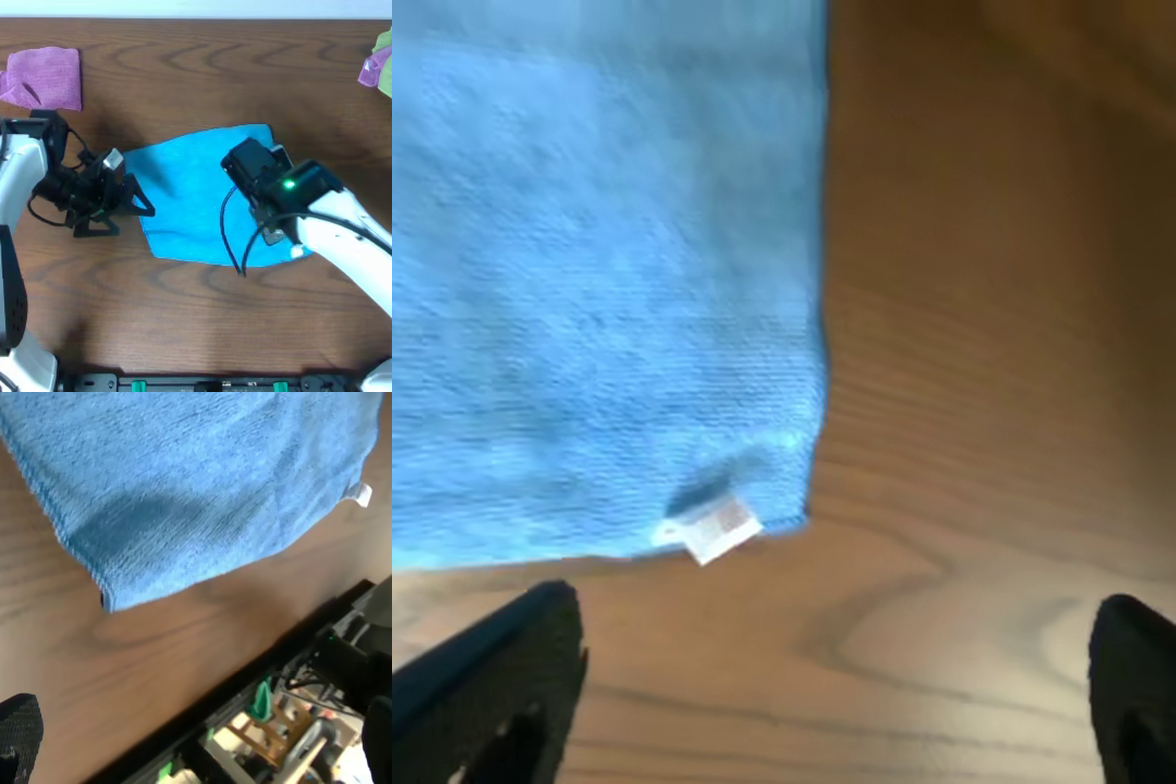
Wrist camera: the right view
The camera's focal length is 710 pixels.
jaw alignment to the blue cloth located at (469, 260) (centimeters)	left by 10, then up by 3
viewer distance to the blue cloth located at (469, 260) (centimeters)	18
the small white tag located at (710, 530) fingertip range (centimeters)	13
